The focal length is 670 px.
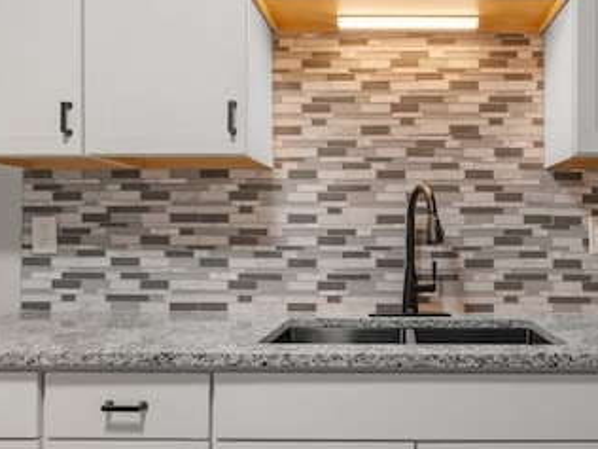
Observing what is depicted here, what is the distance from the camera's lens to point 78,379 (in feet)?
5.42

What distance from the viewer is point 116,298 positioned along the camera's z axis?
235 cm

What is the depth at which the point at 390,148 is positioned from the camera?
7.32 ft

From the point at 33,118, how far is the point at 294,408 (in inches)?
45.6

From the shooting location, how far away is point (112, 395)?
164 cm

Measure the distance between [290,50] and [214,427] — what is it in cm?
128

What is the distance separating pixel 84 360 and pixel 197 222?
0.79 meters

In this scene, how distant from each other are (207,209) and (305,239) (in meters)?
0.35

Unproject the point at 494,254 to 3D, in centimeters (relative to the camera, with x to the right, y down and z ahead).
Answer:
(66, 10, 217)

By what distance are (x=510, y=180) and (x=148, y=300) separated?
1282mm

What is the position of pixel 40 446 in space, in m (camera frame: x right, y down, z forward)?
(-0.60, 0.52, 1.66)

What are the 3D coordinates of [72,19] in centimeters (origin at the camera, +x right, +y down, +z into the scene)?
(-63, -58, 204)

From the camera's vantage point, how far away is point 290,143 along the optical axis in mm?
2277

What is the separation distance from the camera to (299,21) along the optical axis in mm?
2187

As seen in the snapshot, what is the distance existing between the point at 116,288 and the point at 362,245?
0.84 meters

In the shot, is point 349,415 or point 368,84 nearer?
point 349,415

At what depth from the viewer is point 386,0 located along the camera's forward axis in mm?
1973

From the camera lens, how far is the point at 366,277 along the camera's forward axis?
7.32ft

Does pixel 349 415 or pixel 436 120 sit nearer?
pixel 349 415

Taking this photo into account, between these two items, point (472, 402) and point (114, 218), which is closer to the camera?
point (472, 402)

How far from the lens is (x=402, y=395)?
4.98 feet
